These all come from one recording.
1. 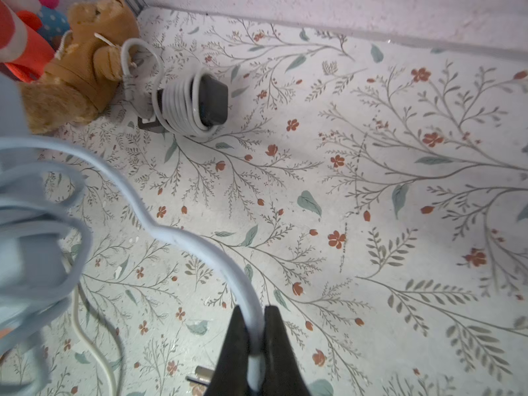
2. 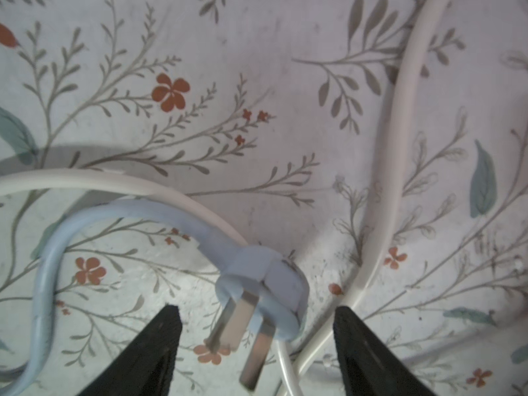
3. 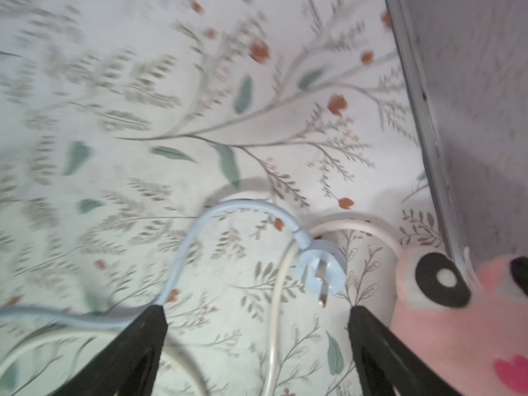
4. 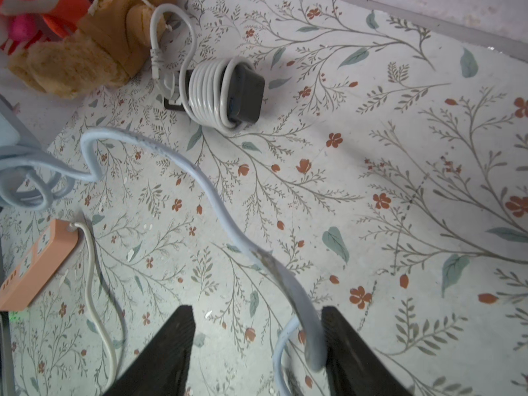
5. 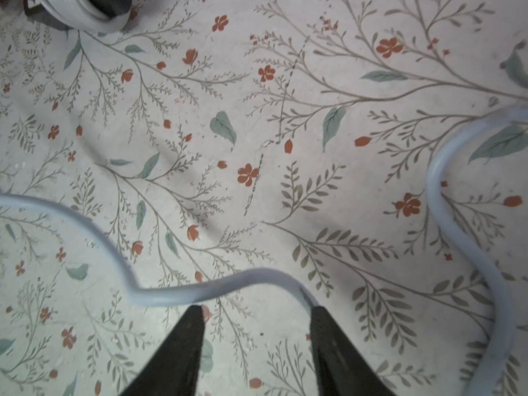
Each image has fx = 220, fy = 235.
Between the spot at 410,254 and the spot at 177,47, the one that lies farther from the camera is the spot at 177,47.
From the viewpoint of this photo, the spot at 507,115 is 14 cm away.
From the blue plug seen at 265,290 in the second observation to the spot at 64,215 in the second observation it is 10 cm.
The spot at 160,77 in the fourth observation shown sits 27 cm from the camera.
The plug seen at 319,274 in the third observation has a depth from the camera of 17 cm.
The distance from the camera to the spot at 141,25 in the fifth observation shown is 23 cm.
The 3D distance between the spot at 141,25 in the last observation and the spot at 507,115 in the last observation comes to 32 cm.
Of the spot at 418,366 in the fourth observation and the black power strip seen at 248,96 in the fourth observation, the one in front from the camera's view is the spot at 418,366 in the fourth observation.
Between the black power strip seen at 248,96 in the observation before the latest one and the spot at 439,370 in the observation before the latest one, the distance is 27 cm.
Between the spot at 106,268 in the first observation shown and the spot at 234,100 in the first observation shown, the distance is 30 cm.
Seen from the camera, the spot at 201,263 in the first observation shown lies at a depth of 27 cm.
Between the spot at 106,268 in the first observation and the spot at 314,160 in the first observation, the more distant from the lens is the spot at 106,268 in the first observation.
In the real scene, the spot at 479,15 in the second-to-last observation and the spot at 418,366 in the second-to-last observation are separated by 31 cm, point to point.
